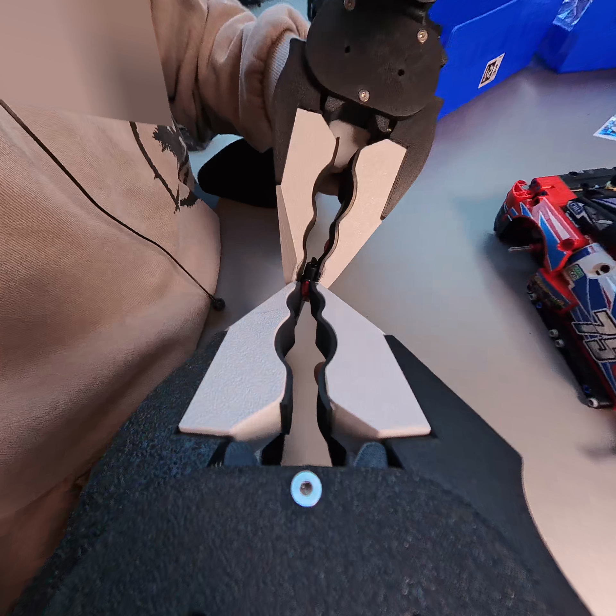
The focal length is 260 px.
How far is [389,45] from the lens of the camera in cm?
13.3

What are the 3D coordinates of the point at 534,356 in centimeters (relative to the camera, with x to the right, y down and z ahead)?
(16.1, 3.5, 18.4)

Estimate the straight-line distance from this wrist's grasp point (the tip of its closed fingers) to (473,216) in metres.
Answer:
0.222

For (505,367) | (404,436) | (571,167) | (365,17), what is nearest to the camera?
(404,436)

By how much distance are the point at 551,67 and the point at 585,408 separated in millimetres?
570

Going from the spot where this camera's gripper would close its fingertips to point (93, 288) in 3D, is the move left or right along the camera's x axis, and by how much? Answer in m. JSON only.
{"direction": "left", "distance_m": 0.132}

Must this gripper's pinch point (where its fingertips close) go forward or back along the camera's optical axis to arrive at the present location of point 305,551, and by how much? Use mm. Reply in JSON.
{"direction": "back", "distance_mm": 111}

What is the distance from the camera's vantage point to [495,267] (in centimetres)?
22.9

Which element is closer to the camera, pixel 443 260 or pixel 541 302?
pixel 541 302

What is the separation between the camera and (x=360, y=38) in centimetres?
13.2

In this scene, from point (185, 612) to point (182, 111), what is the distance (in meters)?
0.392

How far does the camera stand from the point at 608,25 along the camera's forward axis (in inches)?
14.04

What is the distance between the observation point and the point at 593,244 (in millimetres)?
173

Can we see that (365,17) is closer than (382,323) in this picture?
Yes

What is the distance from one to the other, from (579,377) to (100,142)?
1.145 feet

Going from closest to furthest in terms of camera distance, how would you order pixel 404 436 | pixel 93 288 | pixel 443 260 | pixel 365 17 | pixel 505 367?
pixel 404 436 < pixel 365 17 < pixel 93 288 < pixel 505 367 < pixel 443 260

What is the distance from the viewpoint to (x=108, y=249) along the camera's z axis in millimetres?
168

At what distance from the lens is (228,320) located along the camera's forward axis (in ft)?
0.782

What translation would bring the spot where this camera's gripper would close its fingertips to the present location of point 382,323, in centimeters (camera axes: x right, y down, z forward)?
(6.2, 2.7, 6.2)

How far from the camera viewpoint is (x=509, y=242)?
24.2cm

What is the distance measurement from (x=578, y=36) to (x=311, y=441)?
642 mm

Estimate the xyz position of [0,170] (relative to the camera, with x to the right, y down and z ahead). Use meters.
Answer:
(-0.144, -0.065, 0.121)

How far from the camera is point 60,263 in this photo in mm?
143

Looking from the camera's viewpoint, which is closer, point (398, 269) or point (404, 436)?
point (404, 436)

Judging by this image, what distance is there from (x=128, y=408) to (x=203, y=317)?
0.089 meters

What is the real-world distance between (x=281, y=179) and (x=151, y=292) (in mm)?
133

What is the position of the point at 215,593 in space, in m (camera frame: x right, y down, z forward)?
(-0.014, 0.042, 0.038)
